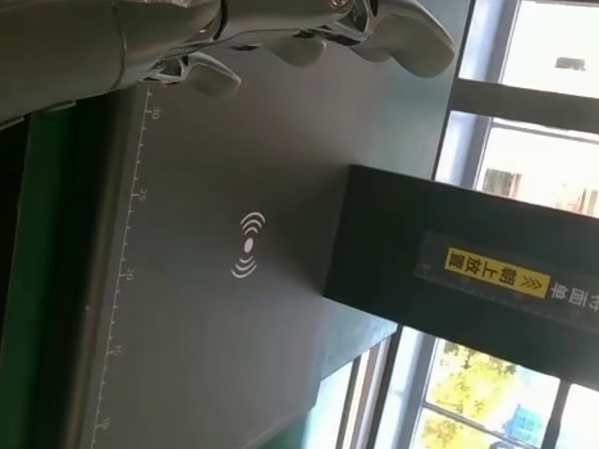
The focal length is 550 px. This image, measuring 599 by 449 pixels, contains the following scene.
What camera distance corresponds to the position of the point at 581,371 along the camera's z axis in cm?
47.5

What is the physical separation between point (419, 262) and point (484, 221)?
0.074 m

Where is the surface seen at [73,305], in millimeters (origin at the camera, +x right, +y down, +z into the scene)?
(-127, 45, 312)

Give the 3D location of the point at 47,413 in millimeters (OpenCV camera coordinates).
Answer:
(-145, 109, 323)

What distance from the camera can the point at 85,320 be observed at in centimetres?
31.2

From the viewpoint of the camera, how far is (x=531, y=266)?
49.4 cm

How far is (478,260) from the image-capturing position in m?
0.516

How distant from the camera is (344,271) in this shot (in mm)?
584

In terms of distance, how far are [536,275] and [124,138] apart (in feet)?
1.227

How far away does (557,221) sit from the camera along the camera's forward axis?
0.484 metres

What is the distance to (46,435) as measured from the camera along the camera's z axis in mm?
325

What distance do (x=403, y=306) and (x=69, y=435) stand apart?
1.087ft

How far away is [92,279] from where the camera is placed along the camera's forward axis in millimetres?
309

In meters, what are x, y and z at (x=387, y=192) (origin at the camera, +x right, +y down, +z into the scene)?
(0.089, -0.033, 0.561)

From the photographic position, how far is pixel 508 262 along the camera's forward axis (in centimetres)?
50.3
